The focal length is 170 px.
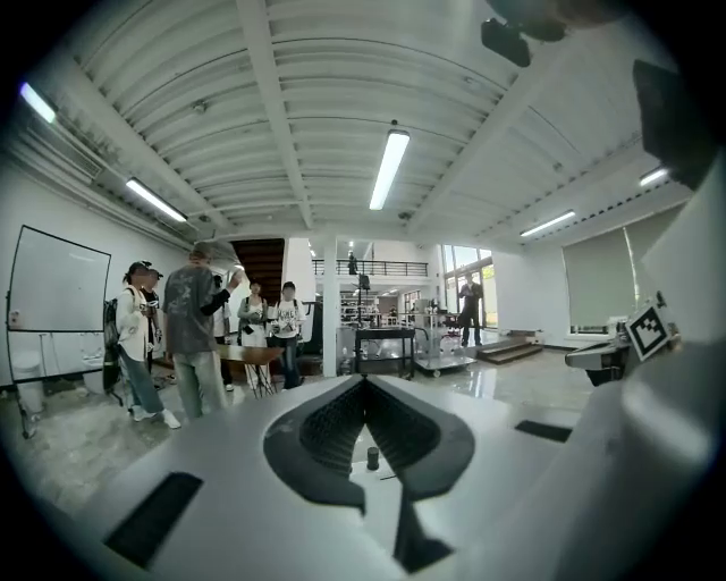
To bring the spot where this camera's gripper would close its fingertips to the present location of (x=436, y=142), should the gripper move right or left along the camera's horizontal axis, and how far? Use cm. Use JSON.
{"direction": "right", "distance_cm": 77.0}

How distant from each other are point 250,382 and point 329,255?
8.304 ft

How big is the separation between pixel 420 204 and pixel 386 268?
8.972 ft

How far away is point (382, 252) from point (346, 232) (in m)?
2.250

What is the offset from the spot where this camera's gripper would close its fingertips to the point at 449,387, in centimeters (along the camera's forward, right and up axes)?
(209.8, 130.0, -141.1)

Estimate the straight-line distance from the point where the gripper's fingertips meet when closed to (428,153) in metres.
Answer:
2.278

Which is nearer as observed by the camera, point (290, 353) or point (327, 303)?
point (290, 353)

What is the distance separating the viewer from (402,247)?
17.601ft

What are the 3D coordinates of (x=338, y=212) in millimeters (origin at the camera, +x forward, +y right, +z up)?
(2923, -429, 1396)

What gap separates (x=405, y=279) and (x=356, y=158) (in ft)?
13.007

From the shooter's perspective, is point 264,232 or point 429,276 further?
point 429,276

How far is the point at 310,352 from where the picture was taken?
10.609 feet

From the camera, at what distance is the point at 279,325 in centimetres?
217.3

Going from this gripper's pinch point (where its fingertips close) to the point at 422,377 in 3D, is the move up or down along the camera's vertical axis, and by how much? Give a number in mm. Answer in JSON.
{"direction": "down", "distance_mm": 1465}

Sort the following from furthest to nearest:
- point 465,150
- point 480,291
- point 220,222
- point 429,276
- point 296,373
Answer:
point 429,276 → point 480,291 → point 220,222 → point 296,373 → point 465,150

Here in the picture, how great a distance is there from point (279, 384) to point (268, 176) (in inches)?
119.00

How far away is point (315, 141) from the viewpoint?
143.5 centimetres

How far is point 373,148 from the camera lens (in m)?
1.552

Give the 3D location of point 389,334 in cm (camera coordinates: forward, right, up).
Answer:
(276.2, 44.9, -73.1)

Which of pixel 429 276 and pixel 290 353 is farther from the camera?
pixel 429 276

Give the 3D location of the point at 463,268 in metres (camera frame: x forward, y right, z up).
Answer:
(4.916, 3.169, 0.682)

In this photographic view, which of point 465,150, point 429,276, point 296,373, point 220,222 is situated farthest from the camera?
point 429,276

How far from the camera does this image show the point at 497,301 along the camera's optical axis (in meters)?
4.805

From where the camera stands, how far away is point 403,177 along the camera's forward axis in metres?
2.010

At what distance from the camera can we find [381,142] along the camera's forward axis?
1472mm

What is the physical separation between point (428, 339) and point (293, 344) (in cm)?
217.0

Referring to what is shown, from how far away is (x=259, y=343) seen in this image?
2259mm
